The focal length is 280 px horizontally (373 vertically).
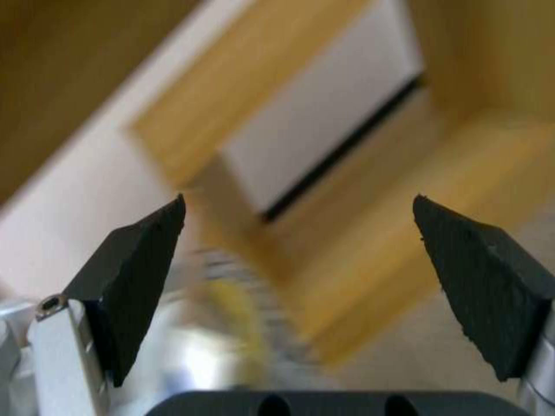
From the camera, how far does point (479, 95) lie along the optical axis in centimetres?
61.4

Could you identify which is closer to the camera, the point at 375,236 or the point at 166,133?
the point at 166,133

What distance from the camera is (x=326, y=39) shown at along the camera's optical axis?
14.78 inches

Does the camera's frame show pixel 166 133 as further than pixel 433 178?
No

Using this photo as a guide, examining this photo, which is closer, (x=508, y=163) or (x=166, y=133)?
(x=166, y=133)

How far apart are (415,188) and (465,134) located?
142mm

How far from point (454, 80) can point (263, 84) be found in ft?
1.733

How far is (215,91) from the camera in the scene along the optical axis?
378 millimetres

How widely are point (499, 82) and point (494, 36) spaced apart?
0.077 meters

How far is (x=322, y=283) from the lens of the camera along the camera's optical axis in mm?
588

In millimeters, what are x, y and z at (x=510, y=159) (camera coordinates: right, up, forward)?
(409, 62, 490)

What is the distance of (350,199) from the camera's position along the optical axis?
0.707 meters

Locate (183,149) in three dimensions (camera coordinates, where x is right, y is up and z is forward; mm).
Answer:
(-134, 59, 392)

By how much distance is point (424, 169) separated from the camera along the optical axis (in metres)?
0.610

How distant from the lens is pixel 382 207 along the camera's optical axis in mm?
618

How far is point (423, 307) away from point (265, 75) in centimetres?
42.8

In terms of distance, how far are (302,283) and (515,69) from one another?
1.668 ft

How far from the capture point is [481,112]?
60.5 cm

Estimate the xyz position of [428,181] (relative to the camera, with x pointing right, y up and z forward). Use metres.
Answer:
(0.309, 0.039, 0.577)

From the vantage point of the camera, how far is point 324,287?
1.889ft

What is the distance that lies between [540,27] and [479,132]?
0.550 feet
